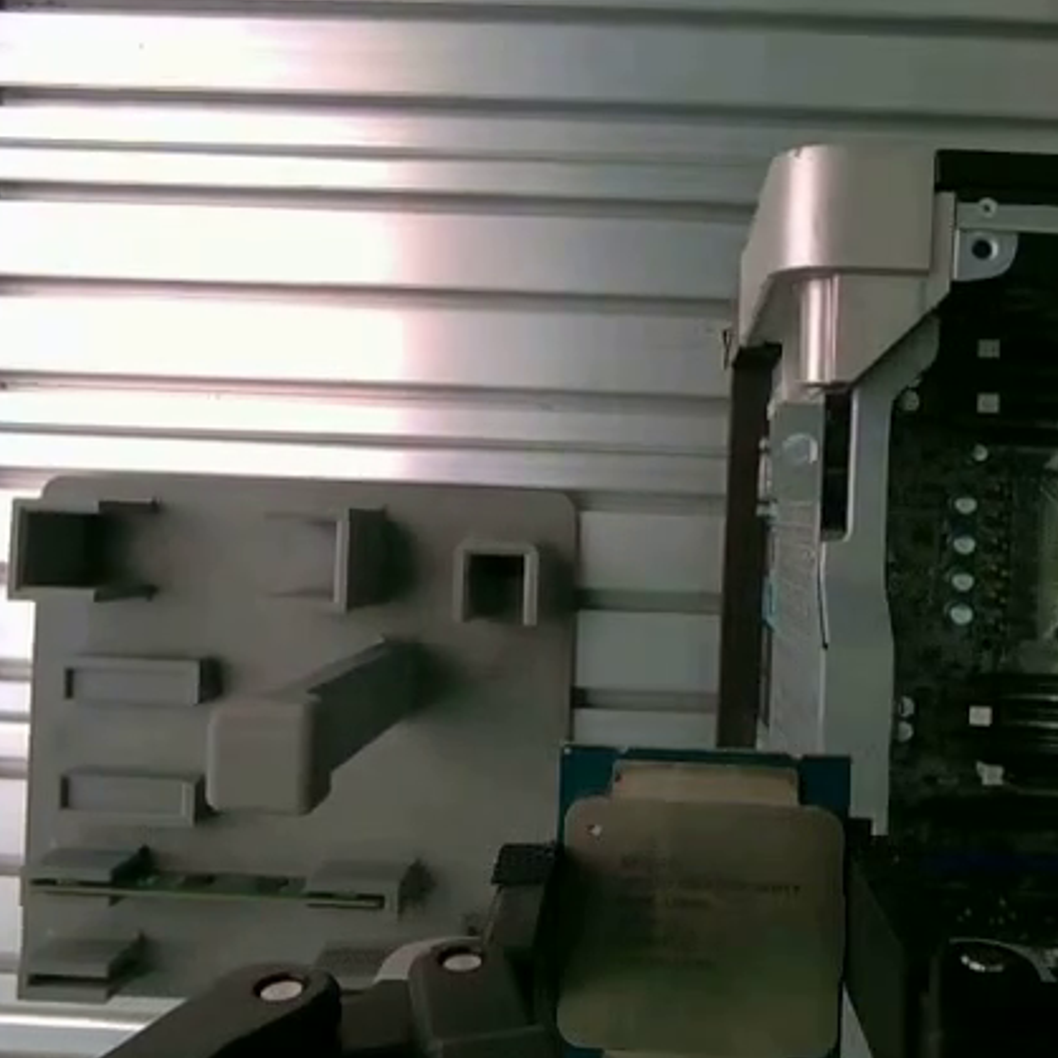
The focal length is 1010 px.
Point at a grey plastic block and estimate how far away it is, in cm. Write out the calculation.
Position in the image: (97, 682)
Edge pixels: (64, 682), (216, 682)
Span in the image = 216 - 64 = 152 px
Real span ≈ 6.0 cm
Depth = focal length · real span / span in the image = 1010 · 6.0 / 152 = 39.9 cm
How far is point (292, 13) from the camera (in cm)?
41.5
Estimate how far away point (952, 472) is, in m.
0.38
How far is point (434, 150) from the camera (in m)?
0.41
